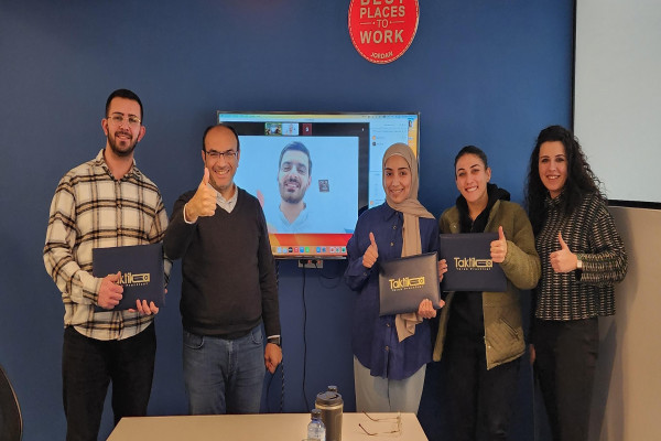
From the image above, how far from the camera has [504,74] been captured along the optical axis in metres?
2.85

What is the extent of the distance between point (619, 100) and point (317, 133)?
1660mm

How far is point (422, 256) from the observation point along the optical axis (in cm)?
207

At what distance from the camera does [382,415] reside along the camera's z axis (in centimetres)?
169

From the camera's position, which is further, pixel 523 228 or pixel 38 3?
pixel 38 3

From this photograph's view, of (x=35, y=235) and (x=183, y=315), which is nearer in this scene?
(x=183, y=315)

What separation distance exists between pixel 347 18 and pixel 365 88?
1.43 ft

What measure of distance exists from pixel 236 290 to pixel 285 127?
1099 mm

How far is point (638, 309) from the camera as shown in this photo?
212 centimetres

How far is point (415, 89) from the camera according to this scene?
286 cm

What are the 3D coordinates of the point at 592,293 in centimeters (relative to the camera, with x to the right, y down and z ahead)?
(116, 32, 208)

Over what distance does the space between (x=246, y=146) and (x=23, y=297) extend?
5.48ft

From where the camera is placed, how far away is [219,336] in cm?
209

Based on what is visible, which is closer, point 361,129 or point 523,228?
point 523,228

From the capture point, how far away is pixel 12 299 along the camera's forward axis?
2896mm

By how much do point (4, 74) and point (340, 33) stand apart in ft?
6.70

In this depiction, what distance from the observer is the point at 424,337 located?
7.29ft

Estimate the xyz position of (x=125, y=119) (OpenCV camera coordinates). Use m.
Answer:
(-0.92, -0.45, 2.10)

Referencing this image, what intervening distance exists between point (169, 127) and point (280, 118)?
71 cm

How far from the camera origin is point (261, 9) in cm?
286

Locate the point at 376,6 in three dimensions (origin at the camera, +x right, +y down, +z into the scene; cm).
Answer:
(28, -129, 284)
